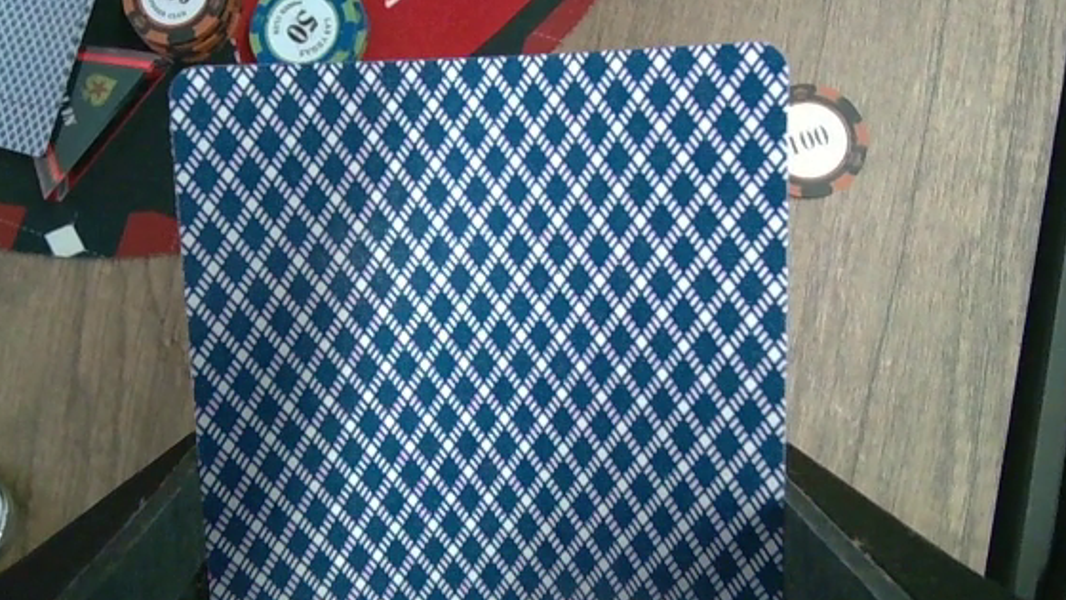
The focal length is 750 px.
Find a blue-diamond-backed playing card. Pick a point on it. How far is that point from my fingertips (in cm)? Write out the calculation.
Where the fingertips would meet: pixel (482, 469), depth ≈ 9.5 cm
Blue-diamond-backed playing card: pixel (480, 343), depth ≈ 7.4 cm
Ahead = object depth - fingertip depth = 7.4 - 9.5 = -2.1 cm
Right of the fingertips ≈ 0.0 cm
Down from the fingertips ≈ -2.0 cm
Distance = sqrt(ahead^2 + right^2 + down^2) = sqrt((-2.1)^2 + 0.0^2 + (-2.0)^2) = 2.9 cm
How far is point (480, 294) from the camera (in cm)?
7.4
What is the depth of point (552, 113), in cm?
7.3
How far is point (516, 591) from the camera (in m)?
0.056
